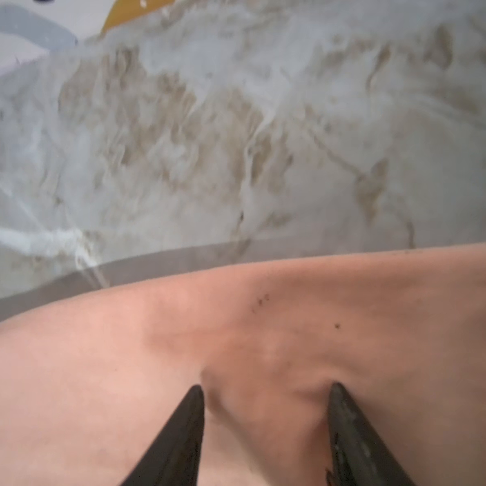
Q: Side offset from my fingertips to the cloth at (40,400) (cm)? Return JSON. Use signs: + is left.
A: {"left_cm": 10}
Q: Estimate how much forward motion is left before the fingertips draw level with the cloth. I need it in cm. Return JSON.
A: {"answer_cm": 2}
